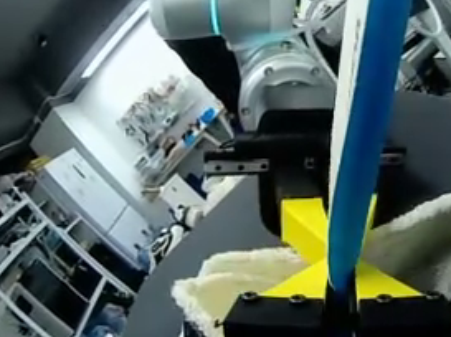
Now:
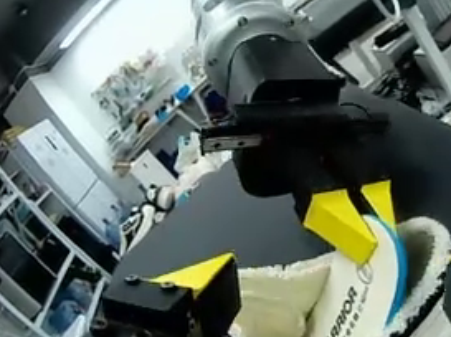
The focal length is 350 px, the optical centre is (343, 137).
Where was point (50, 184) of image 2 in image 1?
[79, 212]
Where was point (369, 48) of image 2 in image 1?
hidden
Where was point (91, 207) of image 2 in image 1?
[122, 233]
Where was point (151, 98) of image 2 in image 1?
[176, 123]
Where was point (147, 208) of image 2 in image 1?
[176, 229]
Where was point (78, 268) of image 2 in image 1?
[110, 293]
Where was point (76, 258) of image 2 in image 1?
[108, 283]
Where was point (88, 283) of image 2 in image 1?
[121, 308]
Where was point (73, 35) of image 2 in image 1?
[95, 64]
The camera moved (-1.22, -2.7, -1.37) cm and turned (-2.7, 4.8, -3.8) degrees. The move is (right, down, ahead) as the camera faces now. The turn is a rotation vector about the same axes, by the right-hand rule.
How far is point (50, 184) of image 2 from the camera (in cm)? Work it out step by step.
Same point in image 1: (79, 212)
Lens distortion: too large to triangulate
Depth ~ 286.8 cm
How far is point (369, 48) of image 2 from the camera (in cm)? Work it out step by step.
Same point in image 1: hidden, so can't triangulate
Depth ~ 225.8 cm
